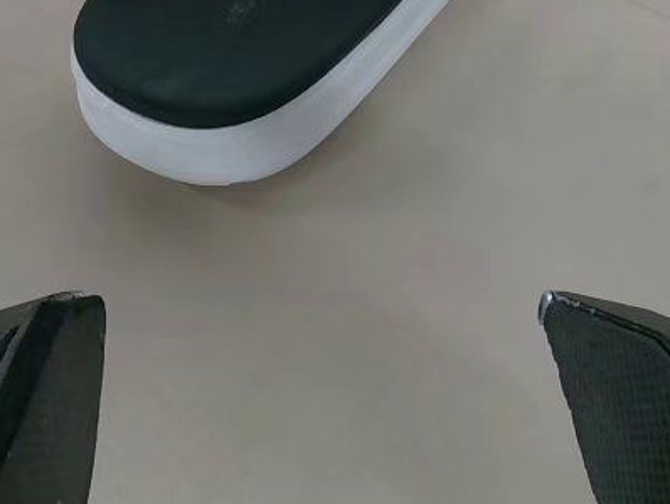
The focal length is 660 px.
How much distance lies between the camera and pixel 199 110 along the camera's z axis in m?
0.143

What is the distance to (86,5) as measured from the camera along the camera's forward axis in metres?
0.158

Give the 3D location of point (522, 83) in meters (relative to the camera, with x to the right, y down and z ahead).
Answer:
(0.051, -0.046, 0.187)

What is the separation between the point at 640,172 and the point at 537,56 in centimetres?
4.4

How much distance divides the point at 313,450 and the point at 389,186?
72 mm

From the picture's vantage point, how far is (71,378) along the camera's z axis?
76 mm

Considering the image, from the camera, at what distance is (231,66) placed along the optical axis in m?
0.148

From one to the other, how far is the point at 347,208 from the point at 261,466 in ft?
0.226

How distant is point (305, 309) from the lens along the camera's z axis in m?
0.150

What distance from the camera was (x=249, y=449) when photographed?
12.8 centimetres

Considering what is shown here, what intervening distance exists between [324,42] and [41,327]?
102 millimetres

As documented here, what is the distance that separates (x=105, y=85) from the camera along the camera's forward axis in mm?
148

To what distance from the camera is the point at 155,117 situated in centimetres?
14.5

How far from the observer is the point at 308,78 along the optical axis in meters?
0.147

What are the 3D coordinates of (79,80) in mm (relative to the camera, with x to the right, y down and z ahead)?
(-62, -42, 153)

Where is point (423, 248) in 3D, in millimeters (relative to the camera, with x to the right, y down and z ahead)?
(21, -1, 160)
